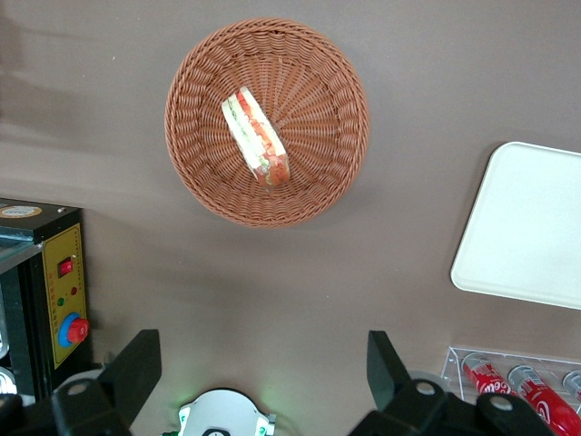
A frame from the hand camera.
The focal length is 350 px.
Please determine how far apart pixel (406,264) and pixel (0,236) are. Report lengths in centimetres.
About 62.7 centimetres.
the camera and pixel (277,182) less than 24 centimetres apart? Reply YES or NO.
NO.
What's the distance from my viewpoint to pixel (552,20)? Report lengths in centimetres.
Approximately 49.9 centimetres.
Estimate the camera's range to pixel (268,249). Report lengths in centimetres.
62.3 centimetres.
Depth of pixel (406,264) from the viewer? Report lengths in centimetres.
62.6 centimetres or so.
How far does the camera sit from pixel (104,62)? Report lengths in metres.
About 0.533 metres.
